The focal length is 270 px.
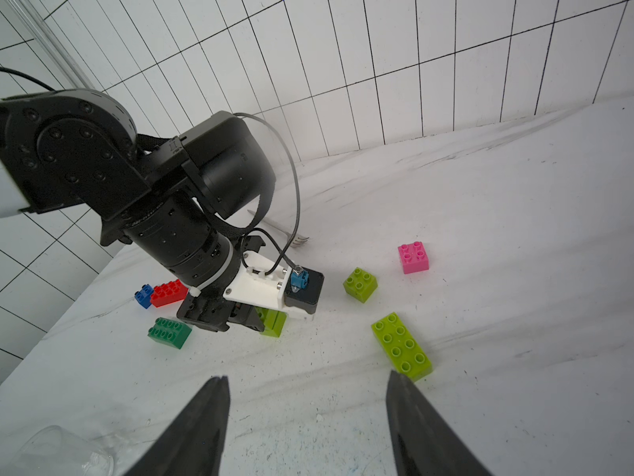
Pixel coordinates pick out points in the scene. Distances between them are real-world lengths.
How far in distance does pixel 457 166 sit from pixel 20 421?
820mm

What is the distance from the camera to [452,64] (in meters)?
0.482

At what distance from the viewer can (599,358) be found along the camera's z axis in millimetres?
246

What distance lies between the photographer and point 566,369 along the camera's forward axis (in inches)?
9.72

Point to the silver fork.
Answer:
(290, 232)

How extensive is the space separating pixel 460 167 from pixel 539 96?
187mm

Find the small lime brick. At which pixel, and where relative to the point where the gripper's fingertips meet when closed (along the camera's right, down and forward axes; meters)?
(360,285), offset (0.060, 0.007, 0.256)

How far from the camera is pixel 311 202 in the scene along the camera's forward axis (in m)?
0.546

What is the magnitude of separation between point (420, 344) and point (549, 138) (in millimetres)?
406

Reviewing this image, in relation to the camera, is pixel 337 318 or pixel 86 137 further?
pixel 337 318

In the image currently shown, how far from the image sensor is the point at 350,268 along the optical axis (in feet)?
1.317

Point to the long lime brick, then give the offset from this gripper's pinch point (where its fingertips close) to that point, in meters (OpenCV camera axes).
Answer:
(403, 348), offset (0.094, 0.057, 0.188)

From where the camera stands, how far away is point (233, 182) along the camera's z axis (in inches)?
8.73

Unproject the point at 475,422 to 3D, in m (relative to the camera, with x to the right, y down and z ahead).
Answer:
(0.140, 0.152, 0.241)

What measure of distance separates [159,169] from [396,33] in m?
0.474

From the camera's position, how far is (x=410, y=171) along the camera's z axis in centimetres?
51.4

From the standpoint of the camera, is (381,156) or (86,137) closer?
(86,137)

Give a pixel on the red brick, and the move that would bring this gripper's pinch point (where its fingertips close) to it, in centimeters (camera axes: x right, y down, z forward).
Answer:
(168, 293), offset (-26.4, 4.1, 36.9)

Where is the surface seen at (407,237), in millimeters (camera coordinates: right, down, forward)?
(135, -1, 408)

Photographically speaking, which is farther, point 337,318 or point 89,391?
point 89,391

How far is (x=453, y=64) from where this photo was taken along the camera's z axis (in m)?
0.482

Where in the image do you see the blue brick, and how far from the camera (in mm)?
(144, 295), 479 mm
